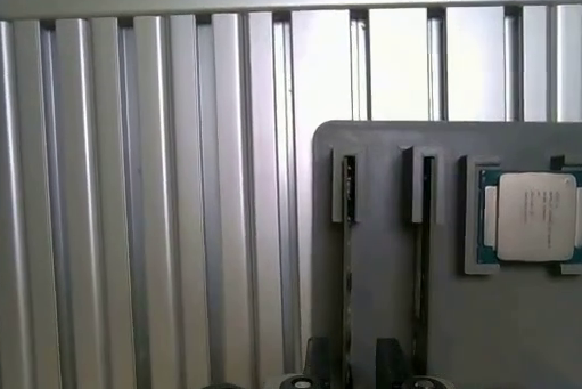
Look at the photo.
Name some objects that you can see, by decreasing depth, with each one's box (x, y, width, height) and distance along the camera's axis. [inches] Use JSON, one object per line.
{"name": "dark gray plastic holder", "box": [459, 155, 42, 120], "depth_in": 8.4}
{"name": "silver computer processor", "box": [497, 172, 80, 89], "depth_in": 8.3}

